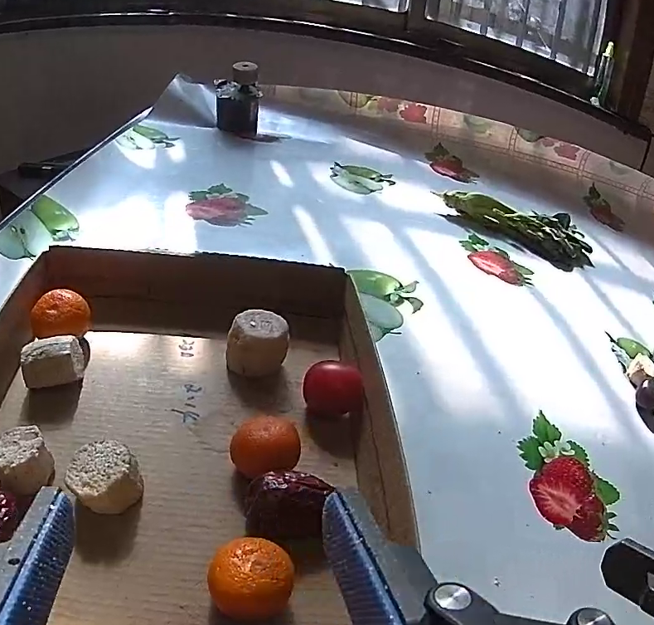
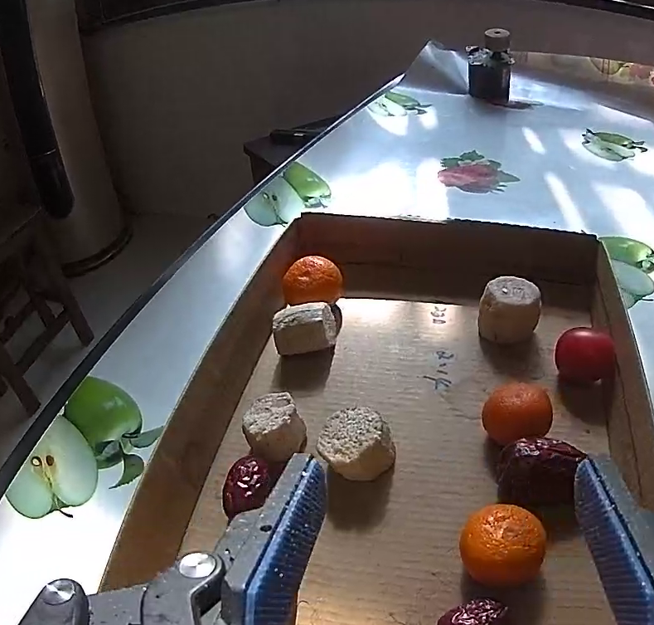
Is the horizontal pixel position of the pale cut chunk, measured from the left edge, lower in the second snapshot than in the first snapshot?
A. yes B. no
B. no
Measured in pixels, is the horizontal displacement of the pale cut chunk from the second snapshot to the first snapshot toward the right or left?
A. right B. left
B. left
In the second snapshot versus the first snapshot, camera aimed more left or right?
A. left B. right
A. left
